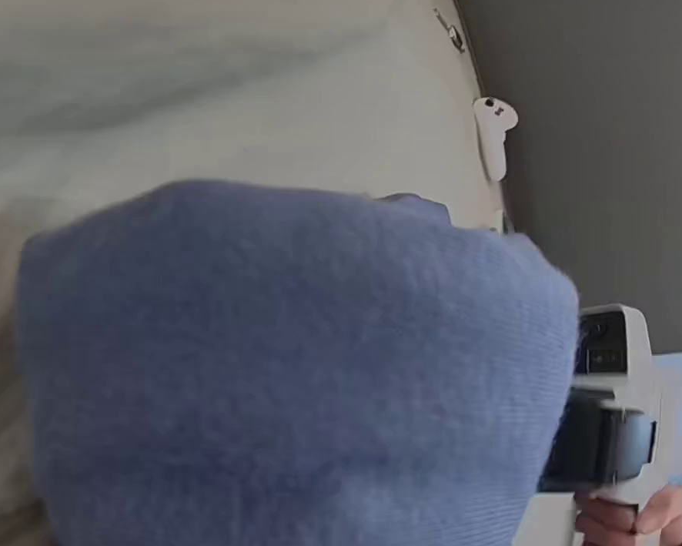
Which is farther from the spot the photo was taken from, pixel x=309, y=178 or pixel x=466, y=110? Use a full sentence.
In this photo, of pixel x=309, y=178 and pixel x=466, y=110, the more distant one is pixel x=466, y=110.
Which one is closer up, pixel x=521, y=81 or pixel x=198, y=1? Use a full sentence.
Of pixel x=521, y=81 and pixel x=198, y=1, the one in front from the camera's view is pixel x=198, y=1.
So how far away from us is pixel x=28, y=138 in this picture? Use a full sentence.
Pixel x=28, y=138 has a depth from the camera of 7.0cm.
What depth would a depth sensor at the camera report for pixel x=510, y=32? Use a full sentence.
The photo places pixel x=510, y=32 at a depth of 61.9cm.
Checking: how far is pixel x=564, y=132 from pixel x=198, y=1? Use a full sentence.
Pixel x=564, y=132 and pixel x=198, y=1 sit about 63.6cm from each other.
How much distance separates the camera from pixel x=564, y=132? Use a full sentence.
The distance between the lens and pixel x=564, y=132 is 60.4cm.
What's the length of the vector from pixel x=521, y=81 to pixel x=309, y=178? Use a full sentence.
In the real scene, pixel x=521, y=81 and pixel x=309, y=178 are separated by 61.4cm, point to point.
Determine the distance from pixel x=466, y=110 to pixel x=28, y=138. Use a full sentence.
Pixel x=28, y=138 lies at a distance from pixel x=466, y=110 of about 54.1cm.
